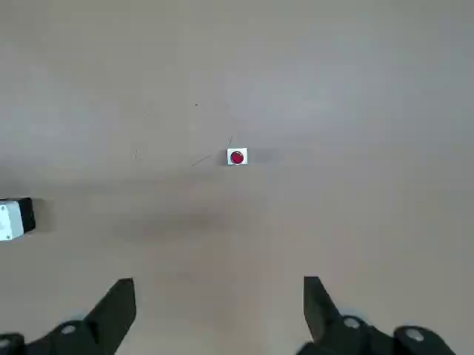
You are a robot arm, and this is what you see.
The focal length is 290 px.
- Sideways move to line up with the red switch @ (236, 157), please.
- 5mm to the right.
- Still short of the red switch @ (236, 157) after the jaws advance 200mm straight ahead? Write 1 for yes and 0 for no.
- 1
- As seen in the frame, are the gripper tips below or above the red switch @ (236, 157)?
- Below.
